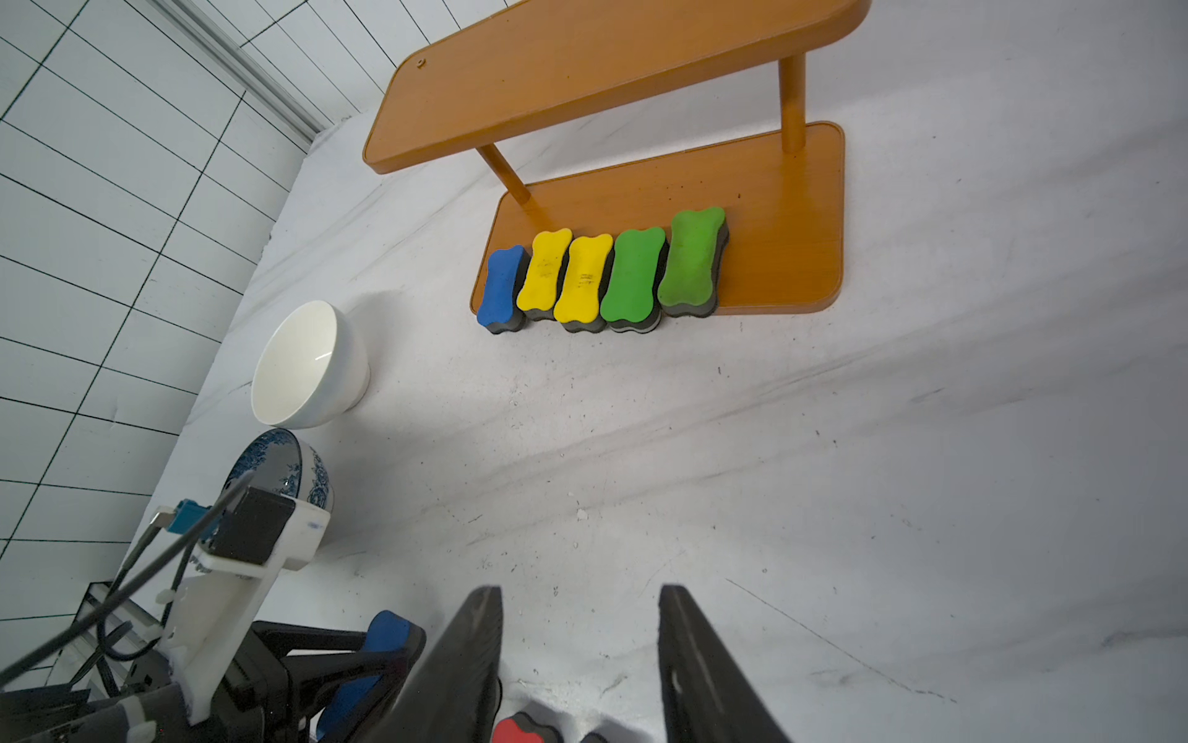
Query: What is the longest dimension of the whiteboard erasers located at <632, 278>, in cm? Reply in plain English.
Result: The maximum extent of the whiteboard erasers located at <632, 278> is roughly 7.3 centimeters.
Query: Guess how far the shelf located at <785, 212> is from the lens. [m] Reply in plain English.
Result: In camera coordinates, the shelf located at <785, 212> has a depth of 0.284 meters.
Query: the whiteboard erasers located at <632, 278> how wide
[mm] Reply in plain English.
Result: Edge to edge, the whiteboard erasers located at <632, 278> spans 37 millimeters.
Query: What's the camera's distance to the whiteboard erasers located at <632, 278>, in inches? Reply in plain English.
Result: Measured from the camera, the whiteboard erasers located at <632, 278> is 11.7 inches away.
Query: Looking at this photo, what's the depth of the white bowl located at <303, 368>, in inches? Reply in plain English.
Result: The white bowl located at <303, 368> appears at a camera distance of 17.0 inches.
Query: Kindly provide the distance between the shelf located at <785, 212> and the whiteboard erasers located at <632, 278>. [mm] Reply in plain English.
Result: The real-world distance between the shelf located at <785, 212> and the whiteboard erasers located at <632, 278> is approximately 111 millimeters.
